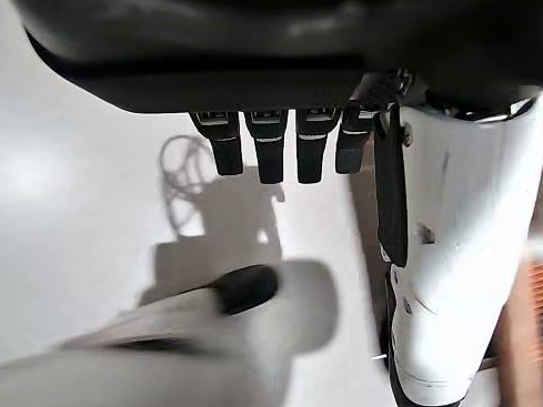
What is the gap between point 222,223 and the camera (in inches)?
21.50

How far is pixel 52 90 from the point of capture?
1.788ft

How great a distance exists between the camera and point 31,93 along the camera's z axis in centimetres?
54.2

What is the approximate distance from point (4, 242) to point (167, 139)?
26.5 centimetres

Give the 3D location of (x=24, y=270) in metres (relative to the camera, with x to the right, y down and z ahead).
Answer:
(-0.343, 0.093, 0.519)

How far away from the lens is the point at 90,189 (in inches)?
21.04

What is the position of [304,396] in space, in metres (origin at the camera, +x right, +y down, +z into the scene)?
(0.050, 0.285, 0.529)

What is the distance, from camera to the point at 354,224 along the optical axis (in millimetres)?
565

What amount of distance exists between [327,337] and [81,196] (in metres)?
0.42

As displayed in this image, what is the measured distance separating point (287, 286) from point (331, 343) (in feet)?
0.36

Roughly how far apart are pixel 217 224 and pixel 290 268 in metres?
0.13

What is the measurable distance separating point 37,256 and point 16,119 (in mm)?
201

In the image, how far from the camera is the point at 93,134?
1.781ft

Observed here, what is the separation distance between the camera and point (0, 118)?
53.6 cm

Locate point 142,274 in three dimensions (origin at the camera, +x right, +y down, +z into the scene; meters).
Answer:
(-0.185, 0.103, 0.529)

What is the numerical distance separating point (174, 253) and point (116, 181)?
5.37 inches

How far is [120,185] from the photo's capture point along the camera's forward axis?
1.766ft

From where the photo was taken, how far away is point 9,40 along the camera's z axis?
54.8 cm
